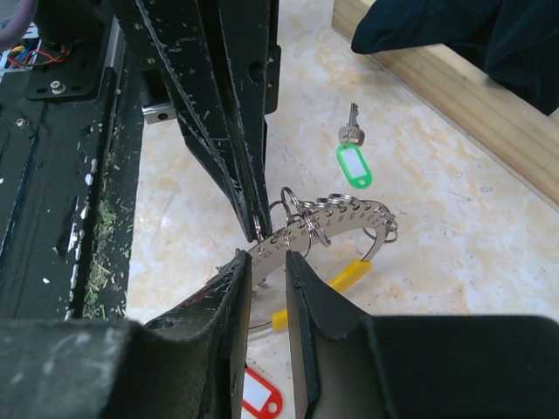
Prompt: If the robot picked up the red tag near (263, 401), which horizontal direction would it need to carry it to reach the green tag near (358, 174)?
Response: Right.

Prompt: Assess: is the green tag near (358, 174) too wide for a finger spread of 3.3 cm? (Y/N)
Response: N.

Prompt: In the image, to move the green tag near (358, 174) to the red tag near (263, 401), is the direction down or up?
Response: Down.

